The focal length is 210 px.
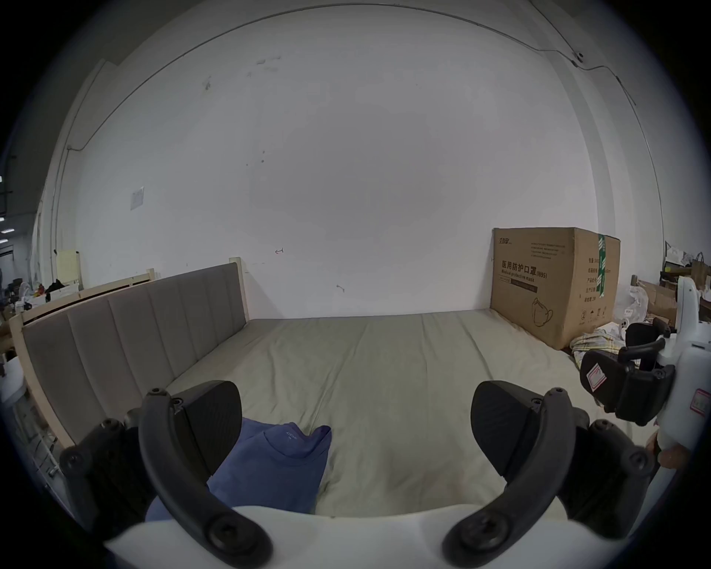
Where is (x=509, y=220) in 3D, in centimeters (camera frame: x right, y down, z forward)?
(95.5, -40.7, 104.7)

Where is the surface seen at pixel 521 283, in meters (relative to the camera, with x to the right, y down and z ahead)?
(0.827, -0.012, 0.840)

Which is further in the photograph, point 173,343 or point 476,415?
point 173,343

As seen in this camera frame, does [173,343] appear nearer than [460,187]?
Yes

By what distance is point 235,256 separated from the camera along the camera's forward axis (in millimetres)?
1103

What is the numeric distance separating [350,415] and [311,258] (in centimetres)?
83.8

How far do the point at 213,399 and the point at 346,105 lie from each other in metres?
1.380

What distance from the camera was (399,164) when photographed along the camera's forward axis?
100.2 centimetres

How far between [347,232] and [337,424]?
89.8cm

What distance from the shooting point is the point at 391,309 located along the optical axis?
116.3 centimetres

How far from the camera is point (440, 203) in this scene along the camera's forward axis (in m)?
1.045

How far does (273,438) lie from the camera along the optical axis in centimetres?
32.5

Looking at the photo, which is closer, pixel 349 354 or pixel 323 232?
pixel 349 354

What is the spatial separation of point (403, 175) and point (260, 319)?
1152mm

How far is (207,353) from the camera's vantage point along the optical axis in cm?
73.4

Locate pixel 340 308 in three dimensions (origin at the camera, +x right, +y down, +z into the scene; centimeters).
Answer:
(-8.6, 12.7, 116.6)

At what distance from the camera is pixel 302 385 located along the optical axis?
56.7cm

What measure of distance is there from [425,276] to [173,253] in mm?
1651

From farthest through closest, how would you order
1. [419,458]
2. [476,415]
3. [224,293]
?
1. [224,293]
2. [419,458]
3. [476,415]

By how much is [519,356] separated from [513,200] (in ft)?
3.225

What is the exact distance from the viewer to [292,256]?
43.71 inches

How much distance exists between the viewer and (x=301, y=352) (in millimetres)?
774

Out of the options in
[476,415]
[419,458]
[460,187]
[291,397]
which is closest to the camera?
[476,415]
